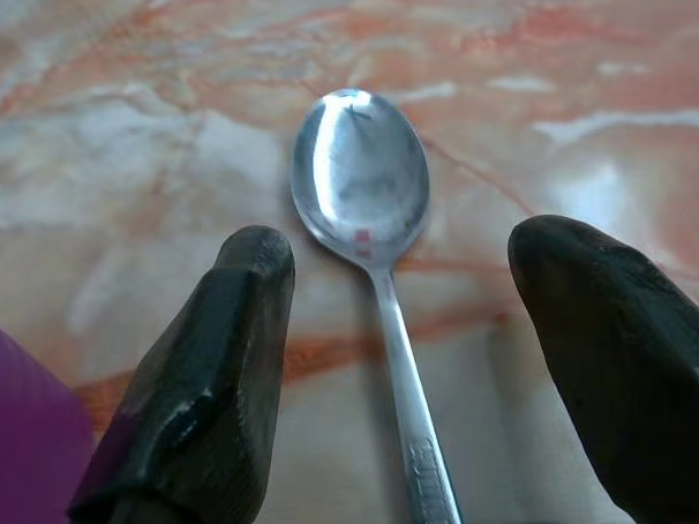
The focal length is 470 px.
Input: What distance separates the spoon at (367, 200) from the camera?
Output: Around 5.2 inches
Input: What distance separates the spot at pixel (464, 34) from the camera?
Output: Around 7.2 inches
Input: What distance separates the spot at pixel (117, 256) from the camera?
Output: Around 5.7 inches
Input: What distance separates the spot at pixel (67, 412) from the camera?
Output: Around 4.2 inches
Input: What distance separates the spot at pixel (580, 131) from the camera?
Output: Around 5.7 inches
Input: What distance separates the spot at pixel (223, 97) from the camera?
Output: Around 7.2 inches
